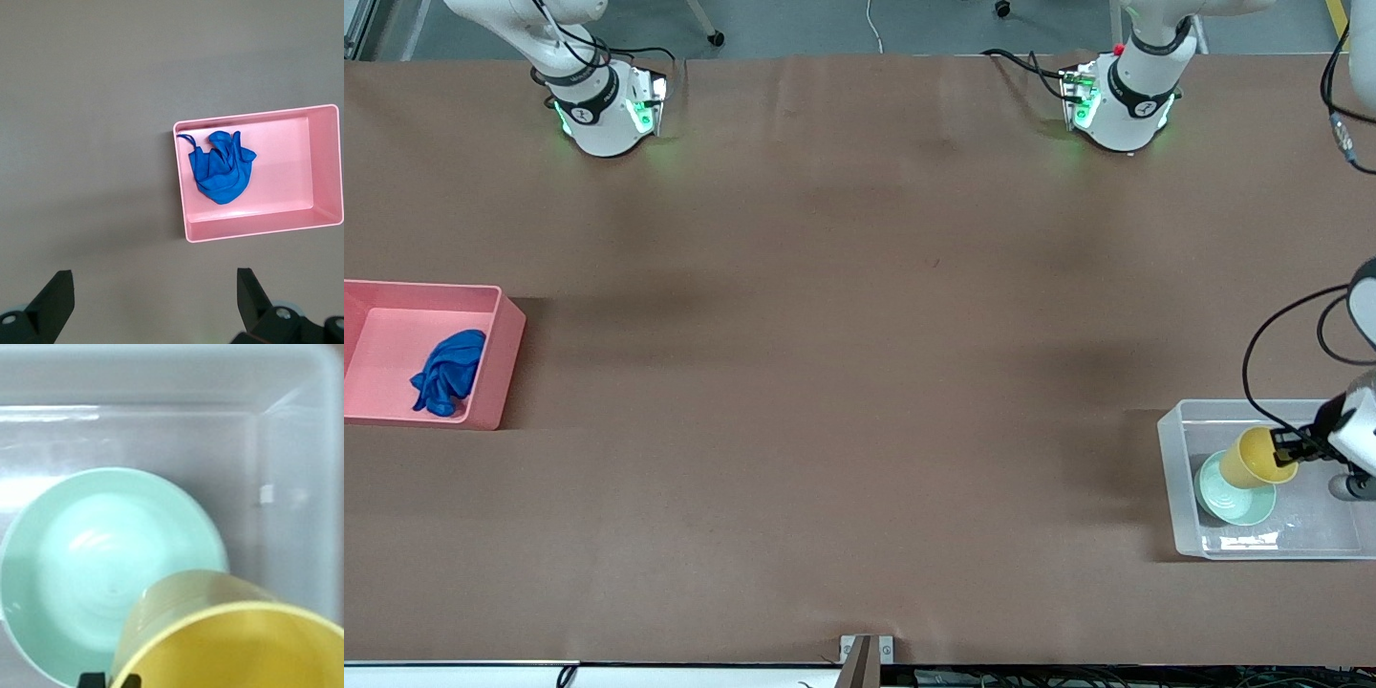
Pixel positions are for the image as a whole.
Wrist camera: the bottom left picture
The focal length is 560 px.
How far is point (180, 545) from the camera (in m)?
0.336
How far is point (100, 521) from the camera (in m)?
0.336
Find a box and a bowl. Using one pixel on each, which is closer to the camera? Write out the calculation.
Box: at (311, 367), depth ~ 24.4 cm
Bowl: at (94, 569), depth ~ 33.7 cm
Depths: 24.4 < 33.7
Answer: box
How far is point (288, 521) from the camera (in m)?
0.299
